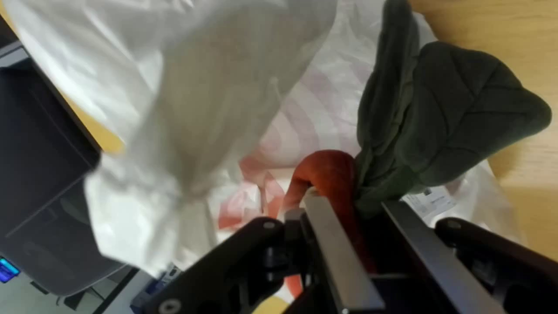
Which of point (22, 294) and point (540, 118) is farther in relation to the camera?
point (22, 294)

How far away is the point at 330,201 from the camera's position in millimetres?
127

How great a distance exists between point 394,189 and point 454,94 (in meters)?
0.04

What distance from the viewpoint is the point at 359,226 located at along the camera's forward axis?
12.4cm

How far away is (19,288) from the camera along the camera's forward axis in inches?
112.74

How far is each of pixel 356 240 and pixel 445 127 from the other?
0.176 ft

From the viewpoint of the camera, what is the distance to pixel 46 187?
0.73 metres

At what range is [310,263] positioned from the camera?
0.10m

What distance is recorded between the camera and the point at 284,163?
0.34 metres

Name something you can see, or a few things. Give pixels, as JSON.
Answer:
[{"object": "white tag", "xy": [429, 201]}]

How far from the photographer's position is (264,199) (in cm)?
34.6

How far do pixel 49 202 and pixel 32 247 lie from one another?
0.329 feet

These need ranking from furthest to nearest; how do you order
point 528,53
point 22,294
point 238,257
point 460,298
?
point 22,294, point 528,53, point 238,257, point 460,298

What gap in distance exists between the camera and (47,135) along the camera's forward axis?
2.476 feet

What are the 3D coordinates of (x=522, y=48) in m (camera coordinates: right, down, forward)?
(0.148, -0.068, 0.196)

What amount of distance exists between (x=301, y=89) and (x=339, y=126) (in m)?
0.05

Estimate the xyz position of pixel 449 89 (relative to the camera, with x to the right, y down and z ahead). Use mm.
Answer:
(65, -27, 123)
